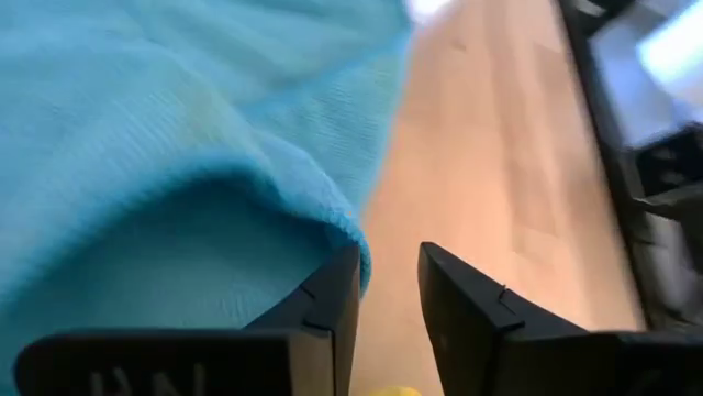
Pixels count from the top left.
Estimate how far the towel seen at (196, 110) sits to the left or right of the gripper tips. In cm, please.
left by 6.5cm
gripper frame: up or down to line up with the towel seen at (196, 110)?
up
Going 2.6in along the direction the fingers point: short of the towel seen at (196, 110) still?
no
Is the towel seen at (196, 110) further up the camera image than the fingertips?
yes
